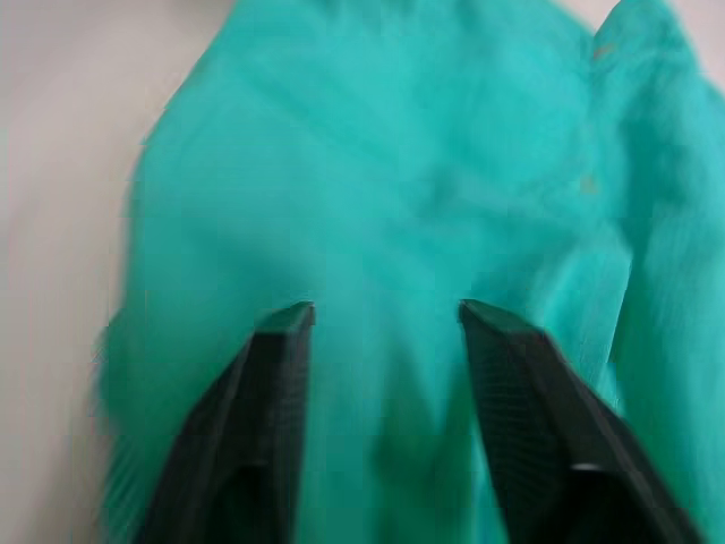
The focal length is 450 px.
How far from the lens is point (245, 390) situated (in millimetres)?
67

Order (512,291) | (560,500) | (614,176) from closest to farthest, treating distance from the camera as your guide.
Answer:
1. (560,500)
2. (512,291)
3. (614,176)

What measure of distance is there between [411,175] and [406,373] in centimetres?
7.5

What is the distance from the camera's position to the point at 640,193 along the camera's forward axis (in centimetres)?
17.2

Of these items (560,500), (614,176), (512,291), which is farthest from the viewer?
(614,176)

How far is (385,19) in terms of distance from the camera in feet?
0.628

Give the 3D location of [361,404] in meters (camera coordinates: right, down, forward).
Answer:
(0.000, 0.032, 0.103)

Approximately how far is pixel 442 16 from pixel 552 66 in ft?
0.188

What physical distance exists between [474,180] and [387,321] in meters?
0.072

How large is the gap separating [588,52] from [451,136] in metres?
0.112

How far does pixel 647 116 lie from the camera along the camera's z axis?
19.7 cm

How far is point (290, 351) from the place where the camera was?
0.244 feet

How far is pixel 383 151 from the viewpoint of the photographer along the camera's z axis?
157mm

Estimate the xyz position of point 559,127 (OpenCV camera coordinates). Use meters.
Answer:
(0.085, -0.061, 0.189)

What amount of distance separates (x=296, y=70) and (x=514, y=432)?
0.139 m

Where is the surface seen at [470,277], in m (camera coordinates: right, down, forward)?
(0.033, 0.003, 0.134)

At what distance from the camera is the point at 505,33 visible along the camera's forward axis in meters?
0.214

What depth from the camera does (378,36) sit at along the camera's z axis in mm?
186

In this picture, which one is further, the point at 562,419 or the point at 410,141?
the point at 410,141

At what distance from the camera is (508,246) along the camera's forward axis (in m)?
0.144

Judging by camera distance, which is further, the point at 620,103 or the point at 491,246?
the point at 620,103

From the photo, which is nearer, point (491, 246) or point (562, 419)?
point (562, 419)

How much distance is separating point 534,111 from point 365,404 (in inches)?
5.92
